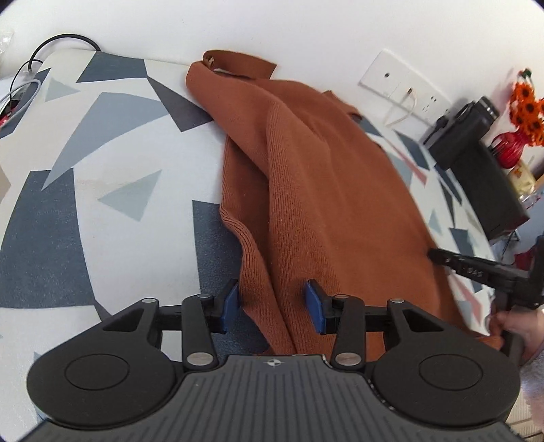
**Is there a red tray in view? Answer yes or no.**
No.

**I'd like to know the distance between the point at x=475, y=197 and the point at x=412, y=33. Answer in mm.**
Approximately 492 mm.

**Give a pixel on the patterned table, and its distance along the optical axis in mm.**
x=102, y=170, 188 mm

